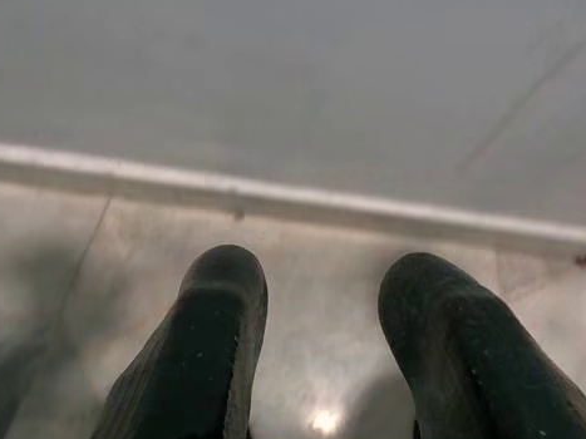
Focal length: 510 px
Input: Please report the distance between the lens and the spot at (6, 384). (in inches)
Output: It's 22.2 inches away.
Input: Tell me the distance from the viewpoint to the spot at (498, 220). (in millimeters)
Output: Somewhere near 639 millimeters.
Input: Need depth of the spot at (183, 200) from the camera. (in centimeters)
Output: It's 62.3 centimeters away.
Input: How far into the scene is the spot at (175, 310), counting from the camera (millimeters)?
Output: Somewhere near 72 millimeters.
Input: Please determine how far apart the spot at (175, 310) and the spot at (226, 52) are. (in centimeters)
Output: Just about 31.4 centimeters.
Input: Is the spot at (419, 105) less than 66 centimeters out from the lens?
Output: Yes.
